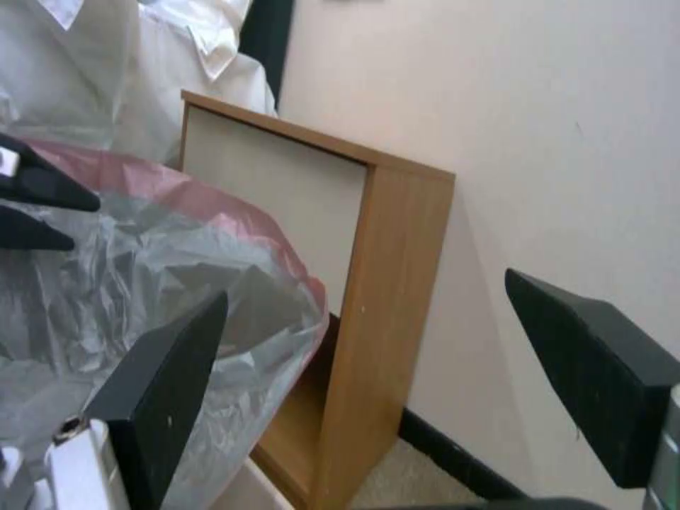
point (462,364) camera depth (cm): 69.1
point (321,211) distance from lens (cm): 44.7
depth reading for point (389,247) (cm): 49.5
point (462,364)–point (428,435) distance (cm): 15.0
